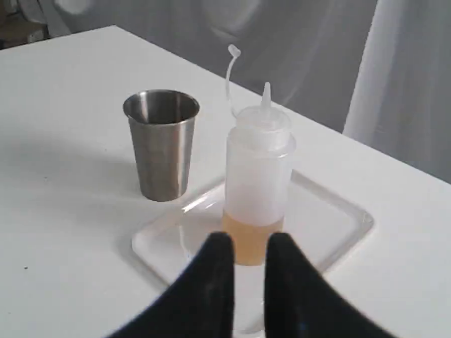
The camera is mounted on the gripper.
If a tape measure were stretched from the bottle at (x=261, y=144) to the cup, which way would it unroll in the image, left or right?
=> Left.
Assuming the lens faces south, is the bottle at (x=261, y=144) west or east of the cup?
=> West.
